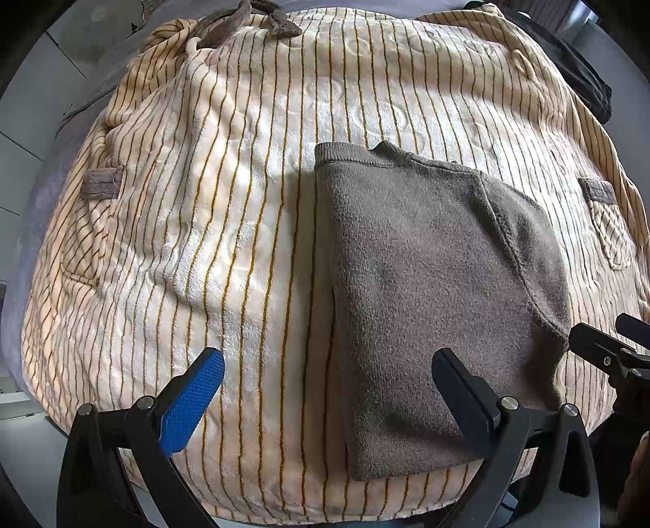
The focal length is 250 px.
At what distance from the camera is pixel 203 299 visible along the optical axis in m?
0.214

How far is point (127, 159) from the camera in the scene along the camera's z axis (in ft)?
0.794

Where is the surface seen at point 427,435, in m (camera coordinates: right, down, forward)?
(0.077, 0.121, 0.149)

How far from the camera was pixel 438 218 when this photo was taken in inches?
7.71

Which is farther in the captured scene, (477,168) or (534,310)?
(477,168)

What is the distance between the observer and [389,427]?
0.156 m

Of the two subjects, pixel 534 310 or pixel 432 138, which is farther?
pixel 432 138

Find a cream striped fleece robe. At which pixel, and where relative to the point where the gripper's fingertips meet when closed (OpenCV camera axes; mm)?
(202, 227), offset (-123, -82, 97)

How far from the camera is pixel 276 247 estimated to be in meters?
0.225

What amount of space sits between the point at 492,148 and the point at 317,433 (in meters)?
0.378

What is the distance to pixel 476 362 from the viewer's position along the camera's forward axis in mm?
158

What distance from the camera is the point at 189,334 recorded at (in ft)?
0.681

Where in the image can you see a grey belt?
(224, 31)

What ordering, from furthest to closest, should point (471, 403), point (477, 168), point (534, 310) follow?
1. point (477, 168)
2. point (534, 310)
3. point (471, 403)

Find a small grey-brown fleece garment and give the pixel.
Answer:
(427, 293)

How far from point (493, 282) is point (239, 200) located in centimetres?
24.7

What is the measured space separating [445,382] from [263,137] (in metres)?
0.278

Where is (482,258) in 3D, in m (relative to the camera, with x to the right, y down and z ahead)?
(0.133, -0.013, 0.181)

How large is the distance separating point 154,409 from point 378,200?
0.674 feet

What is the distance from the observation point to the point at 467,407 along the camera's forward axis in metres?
0.070
